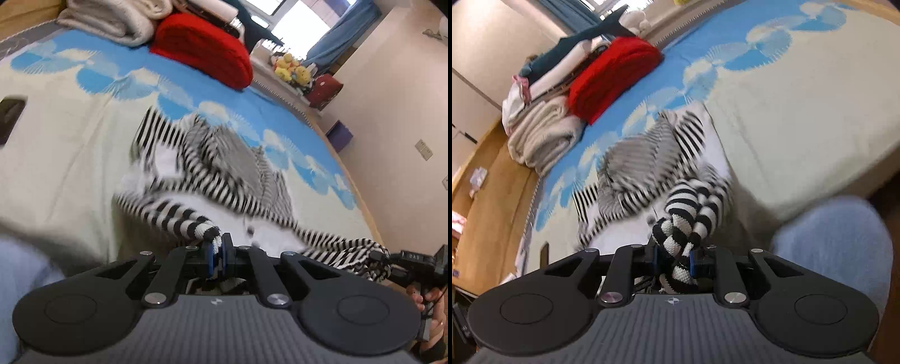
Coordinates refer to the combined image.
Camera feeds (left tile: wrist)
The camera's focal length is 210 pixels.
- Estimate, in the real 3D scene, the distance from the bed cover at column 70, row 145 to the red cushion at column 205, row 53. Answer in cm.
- approximately 83.5 cm
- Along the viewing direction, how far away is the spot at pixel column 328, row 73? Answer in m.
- approximately 1.851 m
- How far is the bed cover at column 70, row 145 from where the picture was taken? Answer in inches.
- approximately 13.3 in
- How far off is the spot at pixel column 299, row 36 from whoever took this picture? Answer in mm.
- approximately 1877 mm
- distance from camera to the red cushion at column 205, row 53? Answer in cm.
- approximately 88.6 cm
